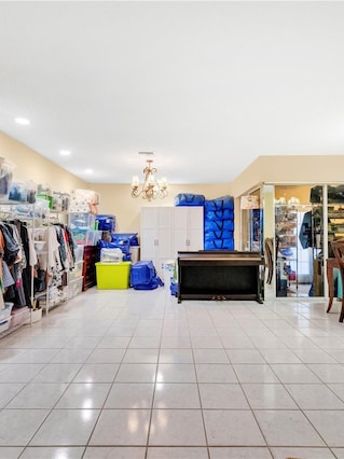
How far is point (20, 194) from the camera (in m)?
3.783
